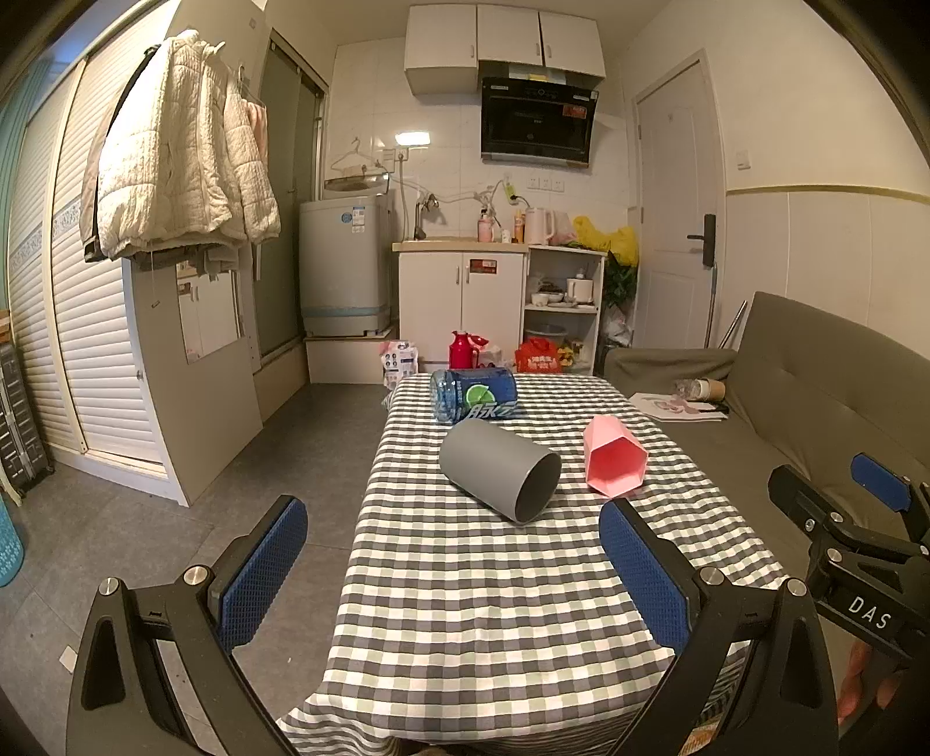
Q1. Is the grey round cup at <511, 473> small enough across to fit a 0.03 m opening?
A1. nope

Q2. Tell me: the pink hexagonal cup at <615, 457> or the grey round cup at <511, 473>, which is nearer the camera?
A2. the grey round cup

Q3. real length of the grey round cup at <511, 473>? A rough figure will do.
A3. approximately 0.12 m

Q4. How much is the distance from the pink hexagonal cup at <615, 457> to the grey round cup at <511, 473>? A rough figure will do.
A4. approximately 0.13 m

